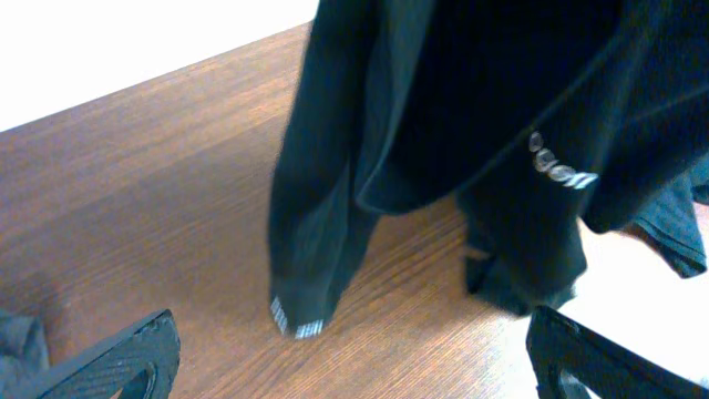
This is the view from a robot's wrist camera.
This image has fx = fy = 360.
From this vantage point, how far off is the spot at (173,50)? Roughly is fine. 475 millimeters.
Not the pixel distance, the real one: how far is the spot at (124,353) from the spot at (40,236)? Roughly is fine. 406 millimeters.
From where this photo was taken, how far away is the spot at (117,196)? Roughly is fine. 398 millimeters.
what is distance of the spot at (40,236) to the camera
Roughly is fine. 368 millimeters.
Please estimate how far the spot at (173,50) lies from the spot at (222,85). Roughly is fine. 75 millimeters.
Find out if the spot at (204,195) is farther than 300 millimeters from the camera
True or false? True.
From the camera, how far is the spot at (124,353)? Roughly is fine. 73 millimeters.
